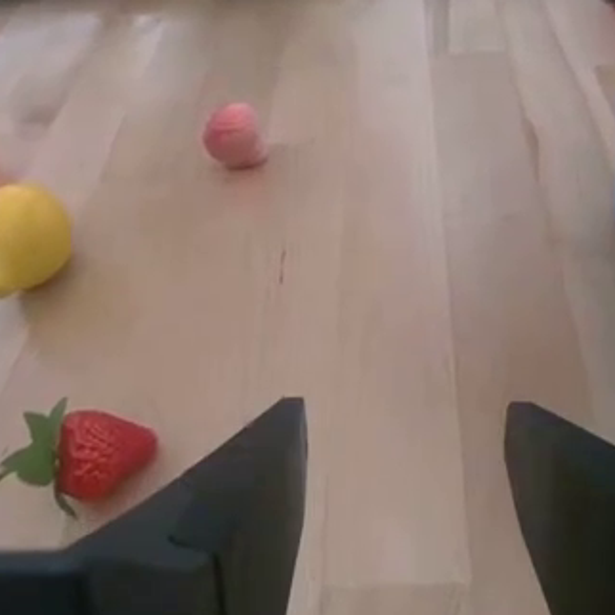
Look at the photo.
> If I crop the image to keep only what lies left of the gripper, will the lemon located at x=21, y=247 still be in the crop?
yes
> For the small red strawberry located at x=92, y=449 to stay on its side of the gripper but get farther away, must it move right or left in the camera's view?
left
